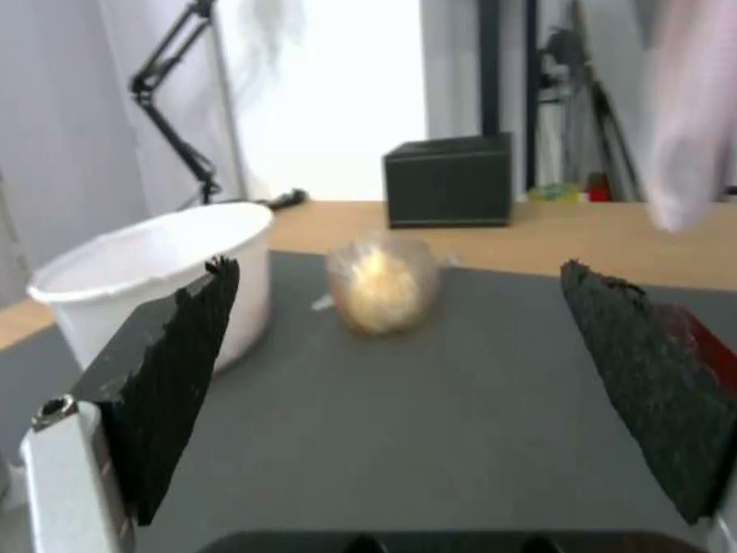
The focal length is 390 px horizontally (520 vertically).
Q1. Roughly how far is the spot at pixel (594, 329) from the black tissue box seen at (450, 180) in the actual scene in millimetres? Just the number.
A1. 530

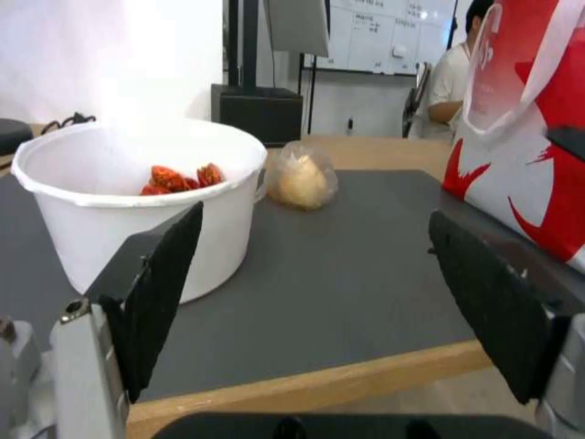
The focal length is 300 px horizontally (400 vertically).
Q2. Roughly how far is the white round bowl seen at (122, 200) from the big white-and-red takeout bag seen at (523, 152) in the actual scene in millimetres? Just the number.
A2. 496

